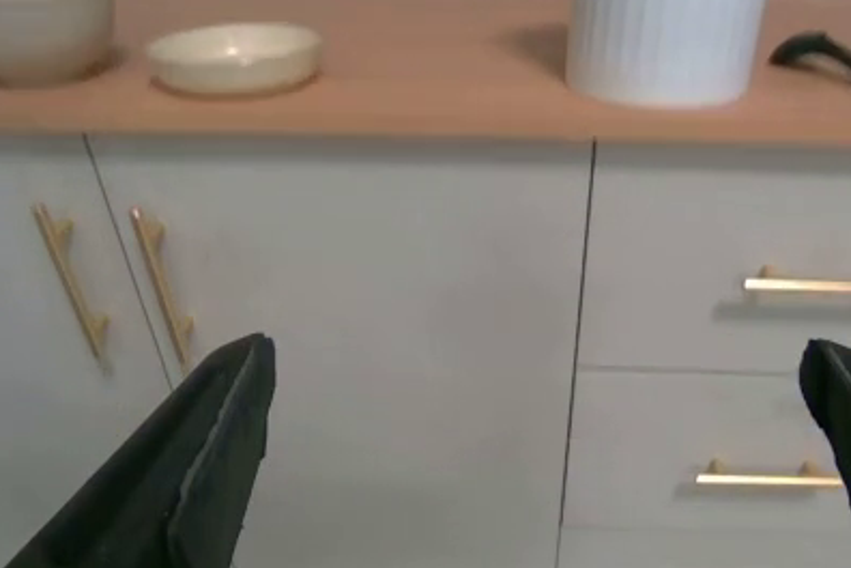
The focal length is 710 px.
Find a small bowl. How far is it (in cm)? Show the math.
Position in the image: (224, 61)
Edges: (154, 64), (319, 55)
Apparent span = √((319 − 154)² + (64 − 55)²) = 165 px
True span ≈ 11.3 cm
Depth = focal length × true span / apparent span = 710 × 11.3 / 165 = 48.6 cm
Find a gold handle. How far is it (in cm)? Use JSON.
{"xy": [56, 229], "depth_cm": 54.6}
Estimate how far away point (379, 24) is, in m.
0.680
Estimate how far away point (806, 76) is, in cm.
54.0
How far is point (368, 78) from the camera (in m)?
0.519
